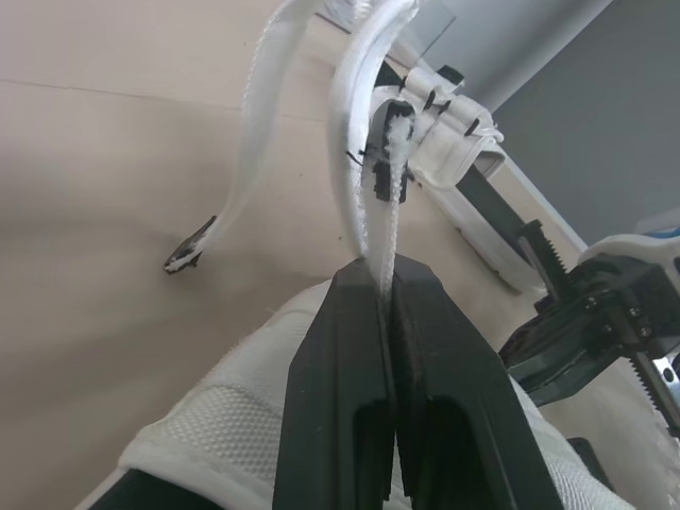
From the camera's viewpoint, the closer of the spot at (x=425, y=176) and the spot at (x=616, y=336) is the spot at (x=616, y=336).
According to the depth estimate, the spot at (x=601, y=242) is 21.9 centimeters from the camera.
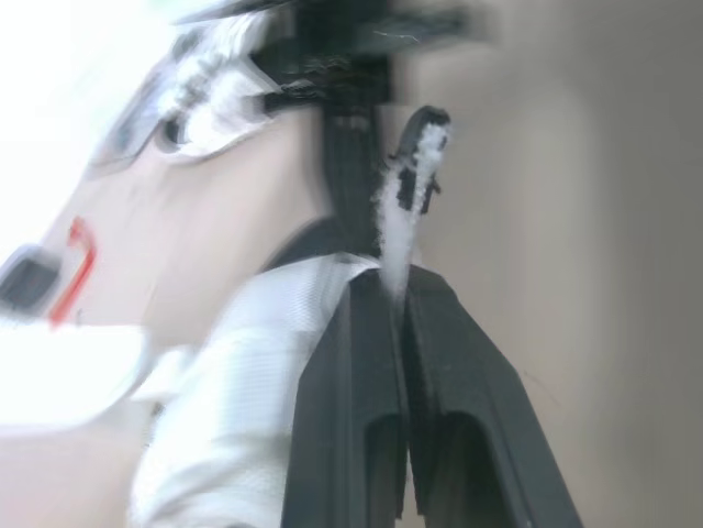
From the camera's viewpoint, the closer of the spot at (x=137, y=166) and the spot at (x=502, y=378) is the spot at (x=502, y=378).
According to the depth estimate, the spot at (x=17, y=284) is 45.8 centimeters from the camera.
